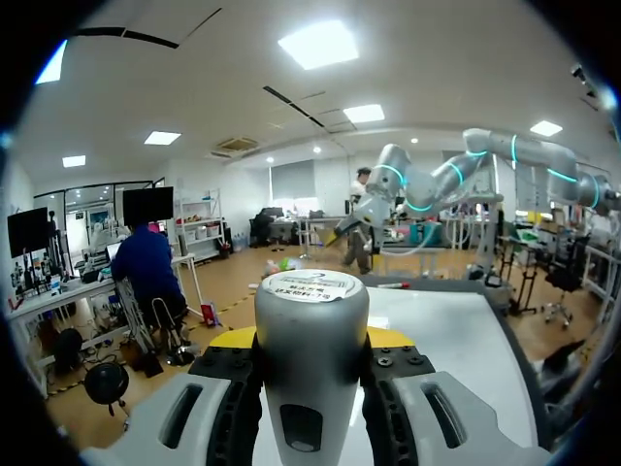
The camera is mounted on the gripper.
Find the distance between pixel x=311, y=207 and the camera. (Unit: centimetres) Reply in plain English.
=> Seen from the camera, pixel x=311, y=207 lies at a depth of 555.8 centimetres.
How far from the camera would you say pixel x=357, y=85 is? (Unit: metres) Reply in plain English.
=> Pixel x=357, y=85 has a depth from the camera of 2.035 metres.
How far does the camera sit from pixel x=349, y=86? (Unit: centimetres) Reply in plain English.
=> Measured from the camera, pixel x=349, y=86 is 207.0 centimetres away.
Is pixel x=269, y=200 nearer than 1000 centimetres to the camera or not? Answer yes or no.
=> yes
